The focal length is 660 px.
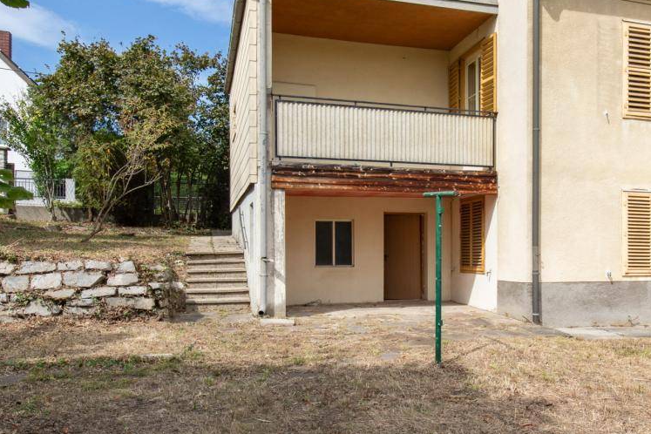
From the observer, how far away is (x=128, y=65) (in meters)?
24.3

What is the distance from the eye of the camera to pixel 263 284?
37.9 feet

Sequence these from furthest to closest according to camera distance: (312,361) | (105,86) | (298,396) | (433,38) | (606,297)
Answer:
(105,86) → (433,38) → (606,297) → (312,361) → (298,396)

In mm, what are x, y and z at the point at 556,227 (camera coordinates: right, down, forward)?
(3909, 180, 10718)

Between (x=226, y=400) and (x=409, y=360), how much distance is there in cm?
243

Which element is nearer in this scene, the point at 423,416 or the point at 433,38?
the point at 423,416

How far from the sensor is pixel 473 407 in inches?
230

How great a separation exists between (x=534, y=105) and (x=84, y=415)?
8.03m

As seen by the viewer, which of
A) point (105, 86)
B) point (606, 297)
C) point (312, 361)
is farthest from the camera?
point (105, 86)

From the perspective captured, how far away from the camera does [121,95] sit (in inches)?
953

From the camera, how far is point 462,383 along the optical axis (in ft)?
21.9

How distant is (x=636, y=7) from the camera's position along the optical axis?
11.2 m

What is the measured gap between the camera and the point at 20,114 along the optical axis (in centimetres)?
2484

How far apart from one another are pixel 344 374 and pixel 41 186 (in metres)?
20.3

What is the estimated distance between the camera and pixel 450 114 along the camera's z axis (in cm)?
1193

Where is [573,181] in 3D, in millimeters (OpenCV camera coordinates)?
(4240, -609, 10828)

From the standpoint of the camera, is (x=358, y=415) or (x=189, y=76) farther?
(x=189, y=76)

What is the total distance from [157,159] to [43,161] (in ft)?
13.4

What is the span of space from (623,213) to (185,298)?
8046 millimetres

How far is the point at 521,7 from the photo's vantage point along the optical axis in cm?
1102

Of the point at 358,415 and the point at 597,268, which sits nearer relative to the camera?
the point at 358,415

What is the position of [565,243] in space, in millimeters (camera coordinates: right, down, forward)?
(4085, 448, 10765)

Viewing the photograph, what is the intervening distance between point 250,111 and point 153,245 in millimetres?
5209
